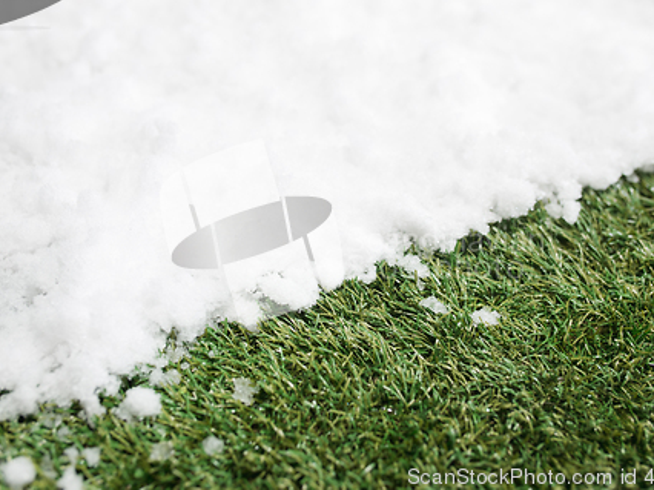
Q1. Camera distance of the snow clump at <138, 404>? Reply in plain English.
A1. The distance from the camera to the snow clump at <138, 404> is 13.4 in.

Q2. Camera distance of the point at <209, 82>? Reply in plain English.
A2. The distance from the camera to the point at <209, 82> is 19.1 in.

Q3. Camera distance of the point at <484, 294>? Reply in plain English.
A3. The distance from the camera to the point at <484, 294> is 15.8 in.

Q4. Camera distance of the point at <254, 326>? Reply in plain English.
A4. The distance from the camera to the point at <254, 326> is 15.0 in.

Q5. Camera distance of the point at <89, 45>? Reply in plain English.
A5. The distance from the camera to the point at <89, 45> is 19.1 in.

